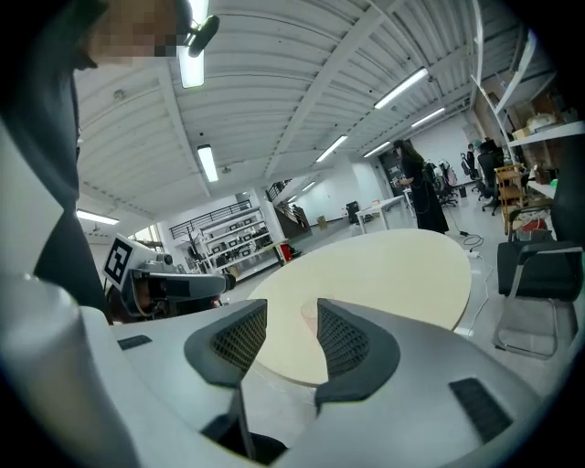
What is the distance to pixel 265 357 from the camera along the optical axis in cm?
27.5

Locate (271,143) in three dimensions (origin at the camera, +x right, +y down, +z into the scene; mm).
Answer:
(-436, -2064, 2919)

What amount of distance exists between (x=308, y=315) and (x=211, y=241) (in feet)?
13.154

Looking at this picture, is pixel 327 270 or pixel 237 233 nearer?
pixel 327 270

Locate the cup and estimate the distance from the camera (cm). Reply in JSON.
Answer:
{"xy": [308, 313], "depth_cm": 27.3}

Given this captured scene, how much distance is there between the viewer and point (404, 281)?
345mm

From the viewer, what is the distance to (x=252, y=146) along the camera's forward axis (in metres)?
2.757

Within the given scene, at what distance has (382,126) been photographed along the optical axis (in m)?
3.361

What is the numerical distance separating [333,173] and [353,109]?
253.1cm

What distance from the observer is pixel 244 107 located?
164.8cm

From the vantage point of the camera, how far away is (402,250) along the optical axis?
0.515 meters

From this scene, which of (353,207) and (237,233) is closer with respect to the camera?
(237,233)

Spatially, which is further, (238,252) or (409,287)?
(238,252)

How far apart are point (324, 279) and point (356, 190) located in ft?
16.794

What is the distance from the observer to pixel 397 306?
10.80 inches

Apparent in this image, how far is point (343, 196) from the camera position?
485.7 centimetres

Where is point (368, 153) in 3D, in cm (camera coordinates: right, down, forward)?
(314.8, -311.1, 459.8)

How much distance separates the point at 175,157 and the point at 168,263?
2.861m
